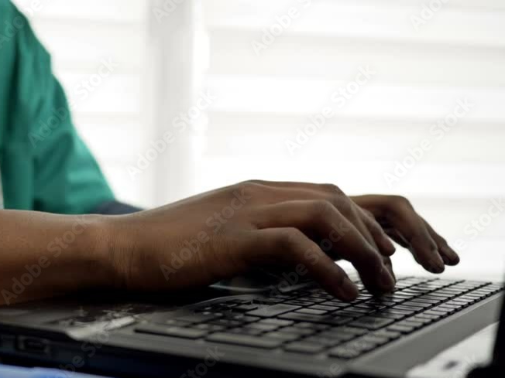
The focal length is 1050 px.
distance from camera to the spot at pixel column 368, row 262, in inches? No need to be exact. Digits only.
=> 23
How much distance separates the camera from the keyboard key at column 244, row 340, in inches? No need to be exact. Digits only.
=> 18
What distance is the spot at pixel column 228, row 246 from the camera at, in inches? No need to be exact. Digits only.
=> 23
